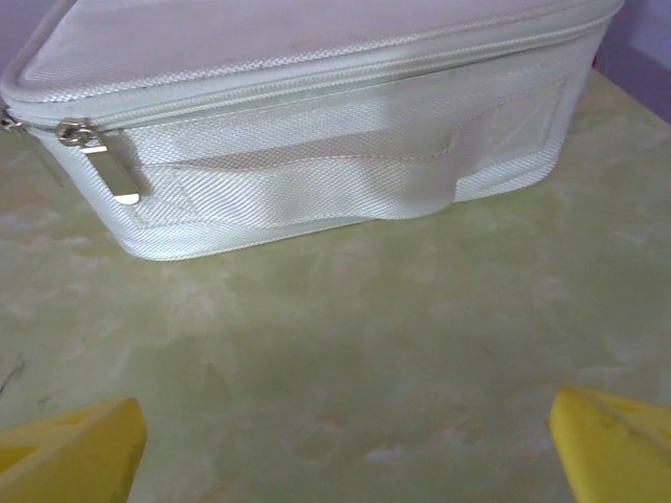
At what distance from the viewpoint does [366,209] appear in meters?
0.174

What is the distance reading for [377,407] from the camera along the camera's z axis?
0.153 m

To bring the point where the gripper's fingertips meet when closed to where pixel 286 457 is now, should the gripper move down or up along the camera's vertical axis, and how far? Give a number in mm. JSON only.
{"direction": "down", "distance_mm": 37}

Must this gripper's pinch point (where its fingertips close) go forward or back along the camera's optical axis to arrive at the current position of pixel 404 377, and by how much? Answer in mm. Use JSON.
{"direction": "forward", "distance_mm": 66}

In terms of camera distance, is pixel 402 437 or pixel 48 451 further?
pixel 402 437

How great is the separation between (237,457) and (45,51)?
0.180m

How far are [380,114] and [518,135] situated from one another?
0.225ft

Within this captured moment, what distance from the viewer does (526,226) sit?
0.662 feet

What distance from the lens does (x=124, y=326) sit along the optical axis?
7.42 inches

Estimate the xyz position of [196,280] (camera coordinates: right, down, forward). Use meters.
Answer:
(-0.070, 0.014, 0.202)

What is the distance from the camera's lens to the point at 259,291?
19.3 cm

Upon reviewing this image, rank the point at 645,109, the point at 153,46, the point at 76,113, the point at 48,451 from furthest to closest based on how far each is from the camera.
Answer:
the point at 645,109
the point at 153,46
the point at 76,113
the point at 48,451

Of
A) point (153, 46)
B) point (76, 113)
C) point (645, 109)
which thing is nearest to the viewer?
point (76, 113)

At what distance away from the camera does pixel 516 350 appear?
162 millimetres

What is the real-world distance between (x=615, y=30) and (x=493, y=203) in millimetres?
247

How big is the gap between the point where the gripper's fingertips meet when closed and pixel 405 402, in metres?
0.068

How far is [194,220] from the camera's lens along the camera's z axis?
0.185m

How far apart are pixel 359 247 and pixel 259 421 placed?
0.303ft

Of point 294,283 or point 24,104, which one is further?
point 294,283

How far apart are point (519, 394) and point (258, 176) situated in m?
0.130

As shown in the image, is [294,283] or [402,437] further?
[294,283]

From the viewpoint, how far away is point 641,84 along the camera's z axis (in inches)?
12.58

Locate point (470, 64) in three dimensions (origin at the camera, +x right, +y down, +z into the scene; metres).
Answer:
(0.049, -0.070, 0.150)

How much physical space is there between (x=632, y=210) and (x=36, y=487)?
0.245 m

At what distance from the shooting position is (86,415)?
0.266 ft

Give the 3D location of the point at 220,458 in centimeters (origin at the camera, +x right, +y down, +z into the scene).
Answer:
(-4.3, 7.5, 14.7)

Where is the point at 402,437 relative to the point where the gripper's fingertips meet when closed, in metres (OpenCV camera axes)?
(0.021, 0.030, 0.053)
